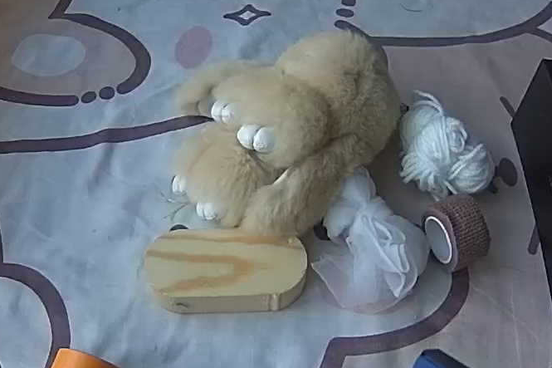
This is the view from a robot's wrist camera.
Of the brown tape roll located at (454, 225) and the wooden block located at (232, 270), the narrower object in reality is the brown tape roll.
To place the orange cap located at (71, 364) at the brown tape roll, the robot would have to move it horizontally to the right in the image.
The side of the image the wooden block located at (232, 270) must move toward to reach the white yarn ball is the right.
Toward the wooden block located at (232, 270), the orange cap located at (71, 364) must move in the image in this vertical direction: up.
